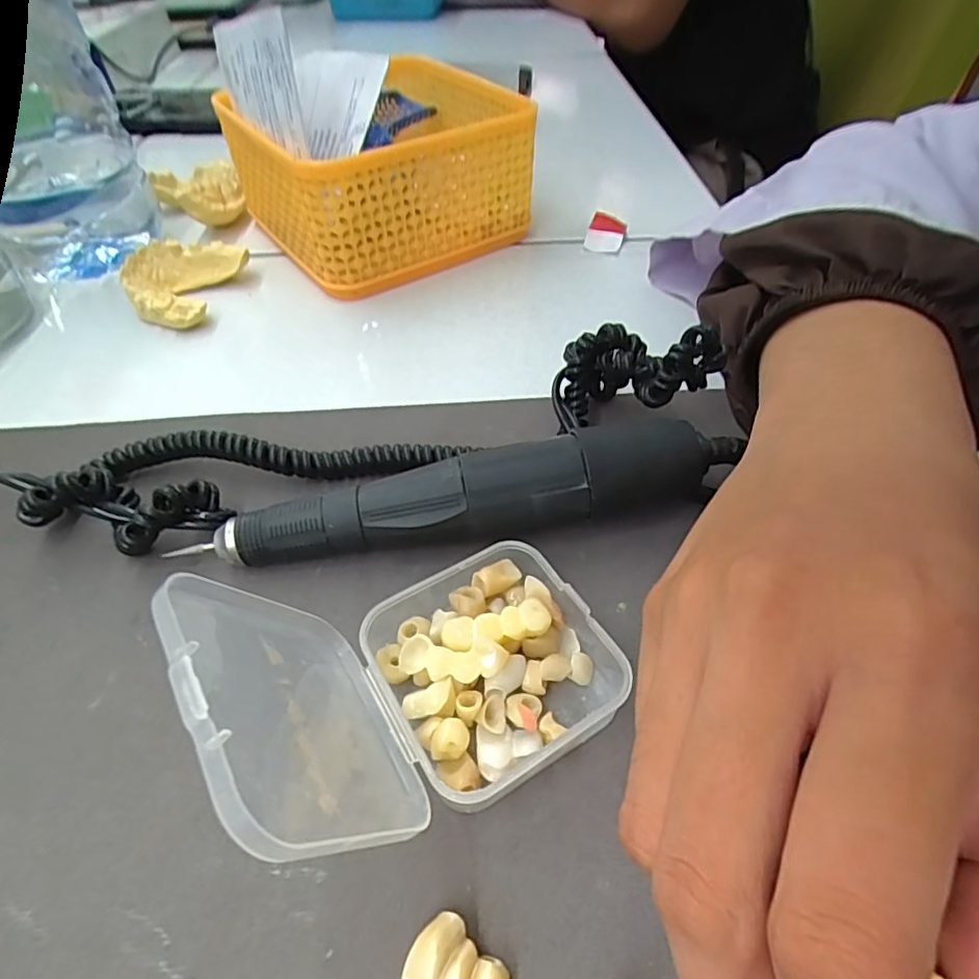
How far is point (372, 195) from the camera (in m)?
0.28
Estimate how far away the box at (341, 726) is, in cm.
13.1
